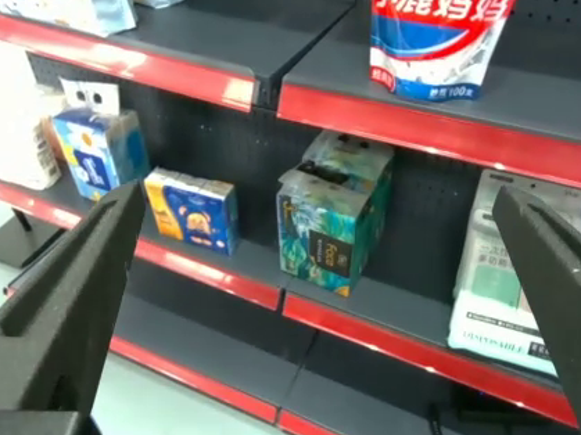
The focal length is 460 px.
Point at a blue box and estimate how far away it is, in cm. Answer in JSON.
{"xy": [94, 150], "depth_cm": 83.1}
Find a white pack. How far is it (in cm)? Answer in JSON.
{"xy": [504, 281], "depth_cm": 69.7}
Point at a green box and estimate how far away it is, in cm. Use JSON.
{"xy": [329, 212], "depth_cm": 65.8}
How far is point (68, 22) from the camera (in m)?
0.599
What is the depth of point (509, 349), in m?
0.666
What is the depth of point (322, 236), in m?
0.697
